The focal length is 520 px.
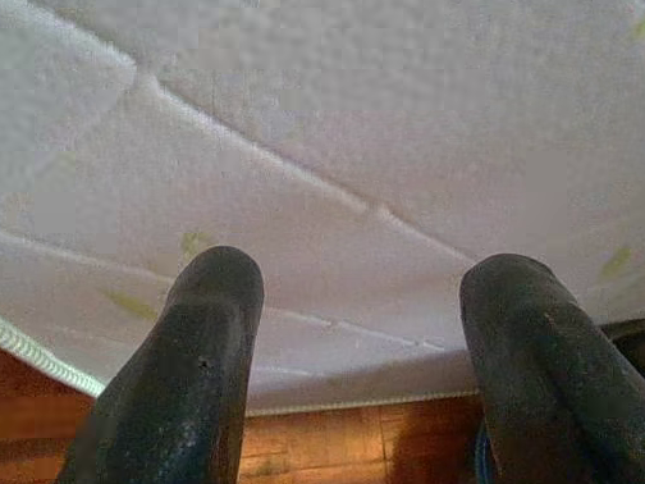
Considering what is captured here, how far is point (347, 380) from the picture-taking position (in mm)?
505

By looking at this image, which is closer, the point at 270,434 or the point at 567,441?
the point at 567,441

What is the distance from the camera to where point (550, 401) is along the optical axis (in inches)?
2.56

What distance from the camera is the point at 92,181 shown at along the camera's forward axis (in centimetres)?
16.9

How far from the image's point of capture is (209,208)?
191mm

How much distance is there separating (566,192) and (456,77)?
0.09 metres

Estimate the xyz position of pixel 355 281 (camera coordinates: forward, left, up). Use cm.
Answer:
(26.7, -1.7, -2.0)

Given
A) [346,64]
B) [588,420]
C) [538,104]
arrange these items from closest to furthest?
1. [588,420]
2. [346,64]
3. [538,104]

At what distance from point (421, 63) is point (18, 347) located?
0.29 meters

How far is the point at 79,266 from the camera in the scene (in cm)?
22.2

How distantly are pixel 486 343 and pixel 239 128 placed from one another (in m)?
0.10

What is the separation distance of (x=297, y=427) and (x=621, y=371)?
0.64m

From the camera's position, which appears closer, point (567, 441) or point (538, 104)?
point (567, 441)

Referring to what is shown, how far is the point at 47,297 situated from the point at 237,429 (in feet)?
0.68

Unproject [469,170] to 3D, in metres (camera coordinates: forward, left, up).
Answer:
(0.188, -0.053, 0.026)

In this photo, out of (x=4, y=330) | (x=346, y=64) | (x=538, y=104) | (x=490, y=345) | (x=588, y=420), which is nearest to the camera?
(x=588, y=420)

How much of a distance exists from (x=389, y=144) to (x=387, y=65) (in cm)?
3.4

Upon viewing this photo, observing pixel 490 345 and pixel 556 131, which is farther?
pixel 556 131

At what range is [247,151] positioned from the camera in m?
0.16

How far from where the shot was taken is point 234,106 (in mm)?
146

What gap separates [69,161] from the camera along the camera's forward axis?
0.16 metres

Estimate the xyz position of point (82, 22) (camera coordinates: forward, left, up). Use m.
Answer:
(0.118, 0.054, 0.049)

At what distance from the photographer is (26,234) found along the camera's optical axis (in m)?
0.19
